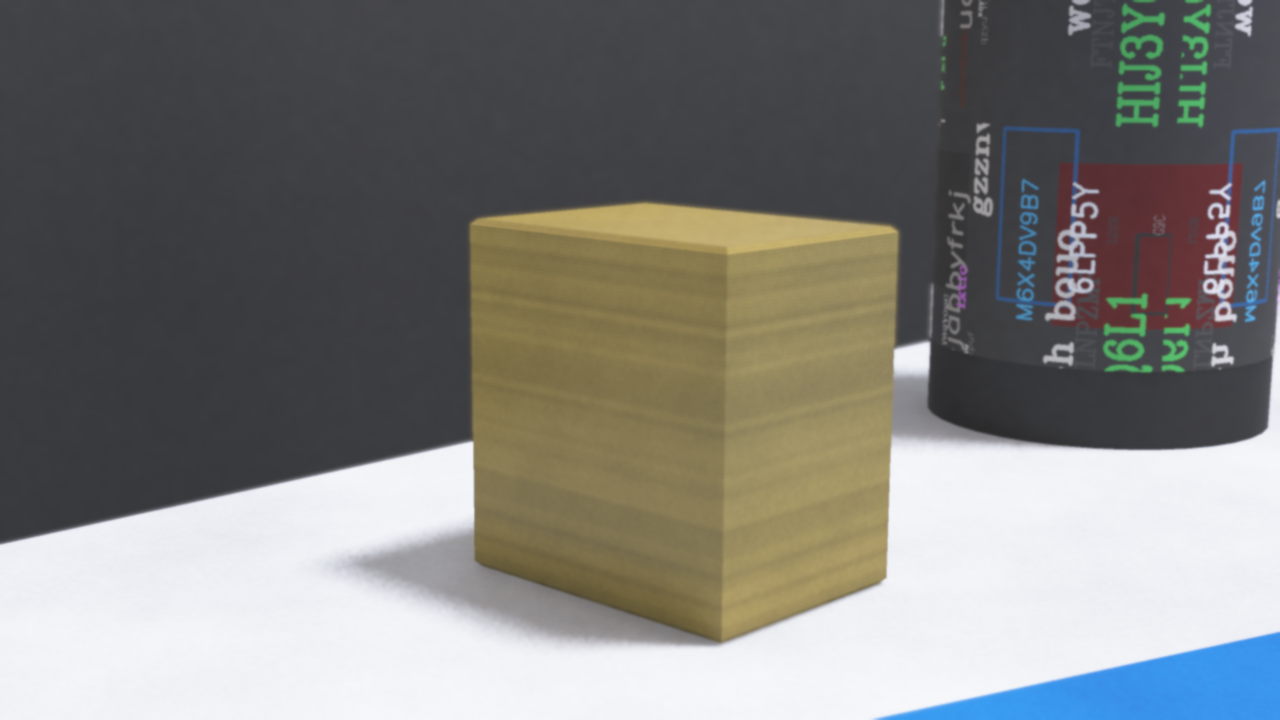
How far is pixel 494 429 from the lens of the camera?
239 millimetres

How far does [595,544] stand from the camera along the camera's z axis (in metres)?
0.23

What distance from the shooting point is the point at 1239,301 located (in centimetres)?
31.8

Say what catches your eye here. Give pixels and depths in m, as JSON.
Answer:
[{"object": "block", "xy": [684, 409], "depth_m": 0.213}]

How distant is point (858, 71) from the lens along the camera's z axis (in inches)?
26.68

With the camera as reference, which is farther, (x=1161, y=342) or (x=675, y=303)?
(x=1161, y=342)

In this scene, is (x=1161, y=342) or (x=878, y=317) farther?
(x=1161, y=342)

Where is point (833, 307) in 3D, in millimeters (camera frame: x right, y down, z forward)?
(25, -7, 221)

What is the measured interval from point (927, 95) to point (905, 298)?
86 mm

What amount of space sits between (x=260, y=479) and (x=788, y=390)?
12.10 inches

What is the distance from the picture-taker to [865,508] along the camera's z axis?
0.763ft

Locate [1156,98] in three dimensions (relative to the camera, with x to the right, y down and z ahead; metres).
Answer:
(0.093, -0.047, 0.305)

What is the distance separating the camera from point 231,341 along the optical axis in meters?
0.48

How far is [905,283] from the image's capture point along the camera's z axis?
2.367 feet

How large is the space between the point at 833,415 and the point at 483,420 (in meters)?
0.05

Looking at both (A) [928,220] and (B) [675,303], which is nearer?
(B) [675,303]

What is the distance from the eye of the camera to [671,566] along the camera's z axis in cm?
21.8

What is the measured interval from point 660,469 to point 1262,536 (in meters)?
0.10
